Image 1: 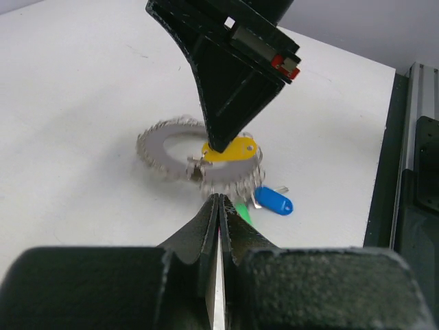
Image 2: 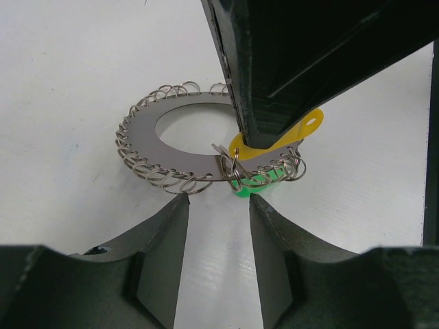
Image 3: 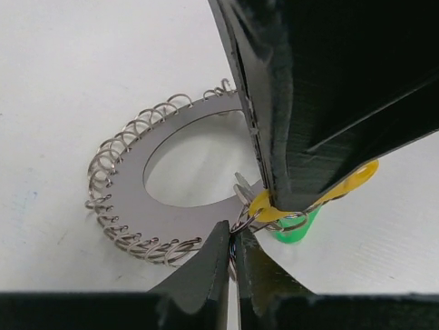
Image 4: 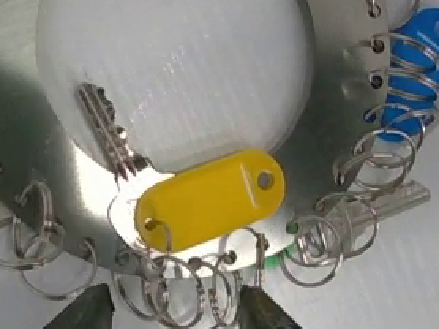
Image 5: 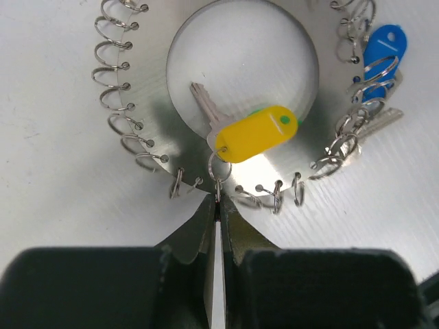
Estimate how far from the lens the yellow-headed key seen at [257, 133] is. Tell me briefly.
Approximately 0.147 metres.

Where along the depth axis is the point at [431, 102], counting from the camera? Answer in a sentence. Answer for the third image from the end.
It's roughly 0.081 metres from the lens.

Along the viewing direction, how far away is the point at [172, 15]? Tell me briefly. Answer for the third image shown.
Somewhere near 0.330 metres.

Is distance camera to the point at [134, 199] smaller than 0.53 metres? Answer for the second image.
yes

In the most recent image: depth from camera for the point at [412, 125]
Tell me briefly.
About 0.163 metres from the camera.

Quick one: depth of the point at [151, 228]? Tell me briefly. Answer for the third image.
0.213 metres, roughly.

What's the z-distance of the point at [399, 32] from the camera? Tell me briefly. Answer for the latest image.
Looks like 0.151 metres.

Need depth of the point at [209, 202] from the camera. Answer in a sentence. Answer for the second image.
The point at [209, 202] sits about 0.222 metres away.

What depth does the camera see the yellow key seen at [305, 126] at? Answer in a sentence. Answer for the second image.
The yellow key seen at [305, 126] sits about 0.131 metres away.

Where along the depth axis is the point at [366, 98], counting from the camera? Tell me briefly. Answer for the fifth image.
Looks like 0.156 metres.

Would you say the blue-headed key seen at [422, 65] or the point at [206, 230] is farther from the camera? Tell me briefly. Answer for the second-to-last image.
Probably the blue-headed key seen at [422, 65].

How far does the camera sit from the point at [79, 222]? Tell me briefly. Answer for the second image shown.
Roughly 0.210 metres.

